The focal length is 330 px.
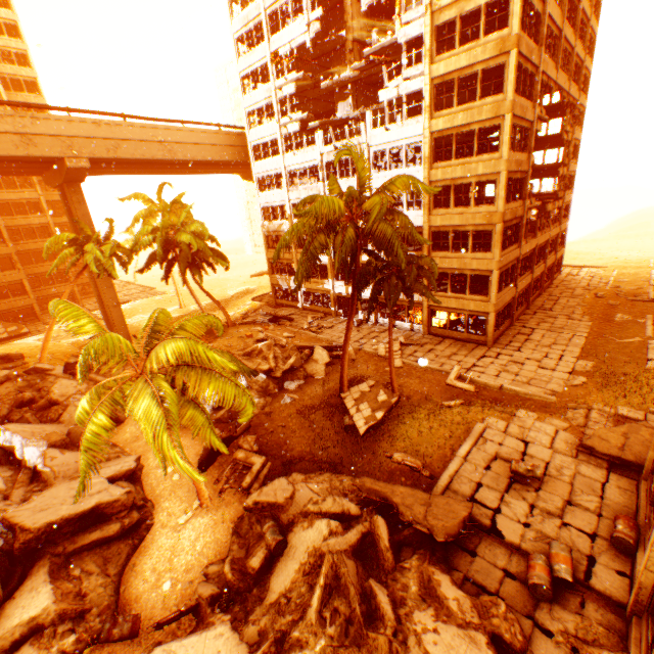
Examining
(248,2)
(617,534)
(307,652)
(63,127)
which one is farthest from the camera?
(248,2)

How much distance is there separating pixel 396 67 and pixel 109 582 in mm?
35447

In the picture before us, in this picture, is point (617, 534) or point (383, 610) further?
point (617, 534)

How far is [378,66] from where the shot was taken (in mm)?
25719

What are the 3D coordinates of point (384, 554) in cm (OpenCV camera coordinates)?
(161, 636, 914)

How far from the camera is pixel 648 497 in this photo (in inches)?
390

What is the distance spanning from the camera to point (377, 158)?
34031 millimetres

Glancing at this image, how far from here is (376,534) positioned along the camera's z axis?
9.59 meters

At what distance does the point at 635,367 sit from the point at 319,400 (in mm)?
18685

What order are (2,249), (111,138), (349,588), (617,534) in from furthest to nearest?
(2,249)
(111,138)
(617,534)
(349,588)

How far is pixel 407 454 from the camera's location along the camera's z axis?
1392 centimetres

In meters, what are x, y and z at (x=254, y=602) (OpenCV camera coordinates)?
(-2.07, 7.92, 9.40)

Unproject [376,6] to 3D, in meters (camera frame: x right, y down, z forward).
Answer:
(4.44, -28.70, 29.30)

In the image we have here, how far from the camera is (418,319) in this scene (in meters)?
29.8

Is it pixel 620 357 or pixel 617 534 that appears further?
pixel 620 357

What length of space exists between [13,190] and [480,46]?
2036 inches

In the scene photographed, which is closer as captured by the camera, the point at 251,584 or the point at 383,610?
the point at 383,610

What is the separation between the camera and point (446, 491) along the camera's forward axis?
11773mm

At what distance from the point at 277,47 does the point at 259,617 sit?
3704 cm

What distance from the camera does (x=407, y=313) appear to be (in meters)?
27.8

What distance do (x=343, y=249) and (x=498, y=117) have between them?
14.7 m

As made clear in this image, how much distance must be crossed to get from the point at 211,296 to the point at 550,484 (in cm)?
2988

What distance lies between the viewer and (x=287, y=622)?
26.5 ft
